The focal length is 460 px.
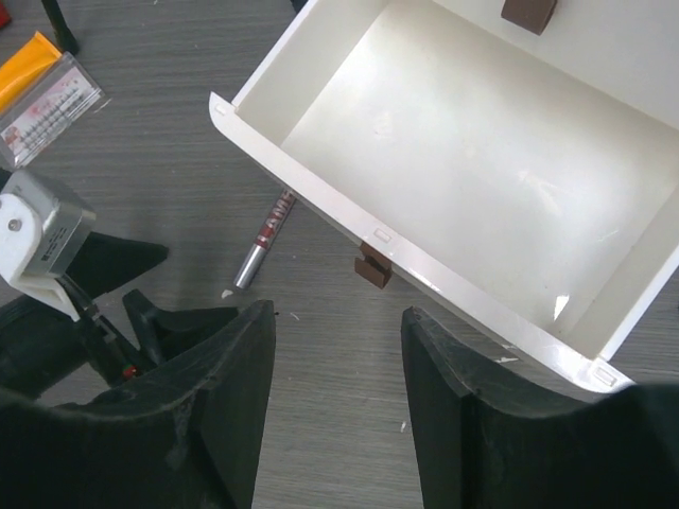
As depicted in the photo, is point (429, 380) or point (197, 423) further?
point (429, 380)

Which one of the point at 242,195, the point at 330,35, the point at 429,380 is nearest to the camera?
the point at 429,380

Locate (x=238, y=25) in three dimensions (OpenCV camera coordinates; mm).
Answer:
(-100, -225, 454)

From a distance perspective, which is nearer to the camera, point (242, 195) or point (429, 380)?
point (429, 380)

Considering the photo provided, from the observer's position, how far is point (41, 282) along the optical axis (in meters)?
0.232

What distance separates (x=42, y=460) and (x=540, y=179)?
296mm

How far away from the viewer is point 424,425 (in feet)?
0.343

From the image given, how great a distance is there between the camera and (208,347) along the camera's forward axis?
104mm

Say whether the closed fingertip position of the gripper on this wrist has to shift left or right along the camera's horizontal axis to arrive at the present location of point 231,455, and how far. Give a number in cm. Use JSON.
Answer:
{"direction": "left", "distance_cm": 2.1}

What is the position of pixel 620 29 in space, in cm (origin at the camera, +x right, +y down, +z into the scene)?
(11.6, -9.3, 18.6)

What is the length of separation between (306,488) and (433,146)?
0.904 feet

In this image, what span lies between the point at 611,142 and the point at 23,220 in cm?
32.5

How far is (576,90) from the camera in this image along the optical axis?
286mm

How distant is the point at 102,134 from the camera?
0.458m

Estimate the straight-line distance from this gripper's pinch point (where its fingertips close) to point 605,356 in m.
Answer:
0.136

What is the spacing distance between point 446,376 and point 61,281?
23.7 centimetres

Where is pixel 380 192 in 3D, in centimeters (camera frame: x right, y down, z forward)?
(2.7, -4.1, 30.7)

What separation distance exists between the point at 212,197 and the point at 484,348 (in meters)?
0.269

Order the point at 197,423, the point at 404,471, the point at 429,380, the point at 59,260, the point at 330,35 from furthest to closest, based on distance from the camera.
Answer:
1. the point at 404,471
2. the point at 330,35
3. the point at 59,260
4. the point at 429,380
5. the point at 197,423

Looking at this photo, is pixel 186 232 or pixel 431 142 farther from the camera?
pixel 186 232

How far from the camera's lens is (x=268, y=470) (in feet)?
1.198

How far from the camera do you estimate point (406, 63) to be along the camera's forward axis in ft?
1.035

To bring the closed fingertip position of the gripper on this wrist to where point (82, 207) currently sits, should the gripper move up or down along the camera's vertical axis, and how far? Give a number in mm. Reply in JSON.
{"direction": "up", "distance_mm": 44}

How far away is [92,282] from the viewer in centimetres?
35.0

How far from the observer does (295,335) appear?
1.257ft

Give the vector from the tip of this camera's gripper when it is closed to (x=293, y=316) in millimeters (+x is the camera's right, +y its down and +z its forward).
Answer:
(-38, 32, 237)

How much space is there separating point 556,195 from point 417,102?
10.9 cm
